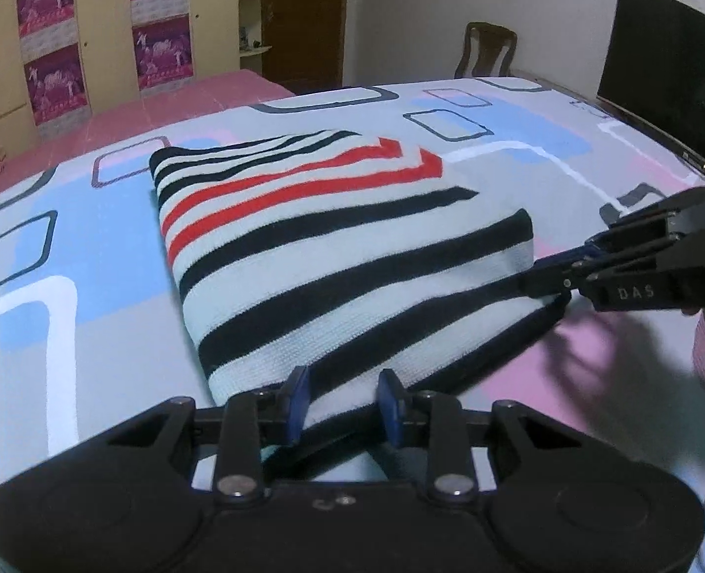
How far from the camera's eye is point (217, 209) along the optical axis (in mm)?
214

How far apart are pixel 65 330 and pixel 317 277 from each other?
173 mm

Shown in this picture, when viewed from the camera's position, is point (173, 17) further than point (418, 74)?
No

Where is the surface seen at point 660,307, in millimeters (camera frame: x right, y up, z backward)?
(143, -9, -126)

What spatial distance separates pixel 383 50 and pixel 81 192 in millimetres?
3155

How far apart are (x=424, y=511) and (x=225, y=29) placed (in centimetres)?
273.2

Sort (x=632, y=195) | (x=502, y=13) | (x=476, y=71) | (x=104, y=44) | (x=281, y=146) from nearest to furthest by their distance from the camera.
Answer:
(x=281, y=146) → (x=632, y=195) → (x=104, y=44) → (x=502, y=13) → (x=476, y=71)

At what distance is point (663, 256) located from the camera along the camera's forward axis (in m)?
0.127

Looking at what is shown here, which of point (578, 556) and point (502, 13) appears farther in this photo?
point (502, 13)

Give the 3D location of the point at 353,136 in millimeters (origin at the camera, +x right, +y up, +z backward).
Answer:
(1, 128, -298)

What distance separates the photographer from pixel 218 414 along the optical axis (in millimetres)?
94

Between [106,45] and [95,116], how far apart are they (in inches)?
26.59

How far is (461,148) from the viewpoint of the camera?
0.417m

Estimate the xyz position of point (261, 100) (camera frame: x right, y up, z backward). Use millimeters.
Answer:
(-359, 741, -1300)

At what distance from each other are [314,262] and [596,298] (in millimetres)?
148

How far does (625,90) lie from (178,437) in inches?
77.74

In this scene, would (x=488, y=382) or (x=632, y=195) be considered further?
(x=632, y=195)

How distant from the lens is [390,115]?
0.490 m

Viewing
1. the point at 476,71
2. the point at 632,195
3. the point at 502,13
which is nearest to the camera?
the point at 632,195

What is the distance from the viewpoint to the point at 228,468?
63mm

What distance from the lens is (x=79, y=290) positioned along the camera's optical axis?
0.700ft

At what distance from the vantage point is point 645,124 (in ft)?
3.904

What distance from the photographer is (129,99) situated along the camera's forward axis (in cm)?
183.1
